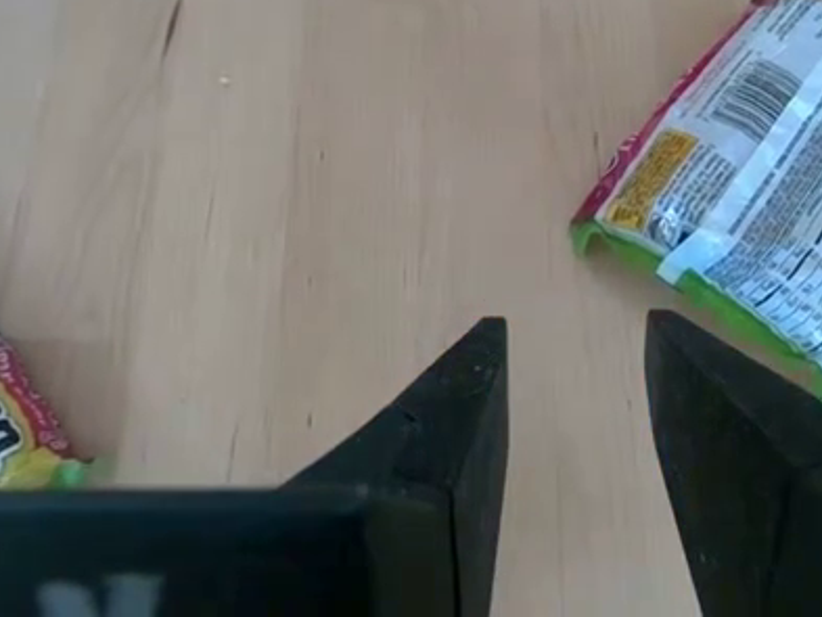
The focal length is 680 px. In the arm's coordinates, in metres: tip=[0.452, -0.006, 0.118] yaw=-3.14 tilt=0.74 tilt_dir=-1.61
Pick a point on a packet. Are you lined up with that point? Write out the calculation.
Packet: pixel (806, 176)
Going straight down, the gripper lands at: (516, 433)
Gap right in the image ≈ 0.092 m
Gap up in the image ≈ 0.078 m
Image right, in the arm's axes = (cos(yaw), sin(yaw)) = (cos(-3.14), sin(-3.14)) = (-1.000, -0.002)
Image up, in the arm's axes = (-sin(yaw), cos(yaw)) = (0.002, -1.000)
Move = gap right × image right + gap up × image up = 0.092 × (-1.000, -0.002) + 0.078 × (0.002, -1.000) = (-0.092, -0.078) m
New position = tip + move = (0.452, -0.006) + (-0.092, -0.078) = (0.360, -0.084) m
Length of the move = √((-0.092)² + (-0.078)²) = 0.121 m
Lined up (within 0.02 m)? 0.121 ≥ 0.02, so no
